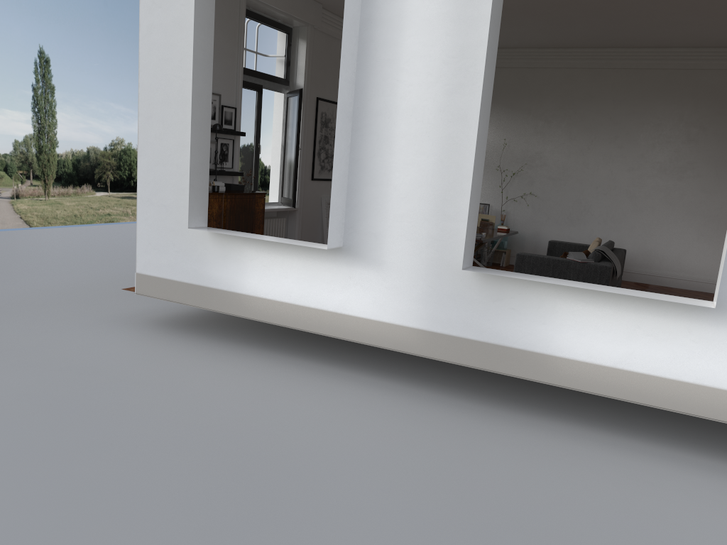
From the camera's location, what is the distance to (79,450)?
4.28 m

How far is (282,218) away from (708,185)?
7.13m

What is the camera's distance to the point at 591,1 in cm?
823

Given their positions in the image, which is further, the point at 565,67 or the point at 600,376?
the point at 565,67

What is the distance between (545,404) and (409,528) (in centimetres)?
265

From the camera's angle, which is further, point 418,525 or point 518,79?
point 518,79

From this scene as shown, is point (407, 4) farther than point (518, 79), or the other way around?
point (518, 79)

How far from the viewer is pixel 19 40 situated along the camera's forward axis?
355 inches

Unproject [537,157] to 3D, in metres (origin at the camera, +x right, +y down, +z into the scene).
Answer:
(3.23, -2.40, 11.72)

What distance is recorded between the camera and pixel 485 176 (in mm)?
12199

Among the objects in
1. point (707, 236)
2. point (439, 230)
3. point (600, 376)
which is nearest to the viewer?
point (600, 376)

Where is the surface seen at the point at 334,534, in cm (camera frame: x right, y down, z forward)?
(-16, 141, 357)

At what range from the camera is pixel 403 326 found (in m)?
5.82

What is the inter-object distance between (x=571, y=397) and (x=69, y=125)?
27.9ft

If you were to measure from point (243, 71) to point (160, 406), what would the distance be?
16.4ft

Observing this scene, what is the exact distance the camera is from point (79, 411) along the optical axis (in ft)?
16.1

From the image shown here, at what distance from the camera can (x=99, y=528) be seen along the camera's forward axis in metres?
3.44

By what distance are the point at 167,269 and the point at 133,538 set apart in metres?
4.06

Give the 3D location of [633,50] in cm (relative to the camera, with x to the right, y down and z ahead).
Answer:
(461, -404, 1075)

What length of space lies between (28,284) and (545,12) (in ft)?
27.3

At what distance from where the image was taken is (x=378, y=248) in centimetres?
582

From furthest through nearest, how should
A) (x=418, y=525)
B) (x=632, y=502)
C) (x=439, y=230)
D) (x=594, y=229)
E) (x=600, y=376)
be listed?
(x=594, y=229)
(x=439, y=230)
(x=600, y=376)
(x=632, y=502)
(x=418, y=525)

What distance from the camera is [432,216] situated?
5.55 metres
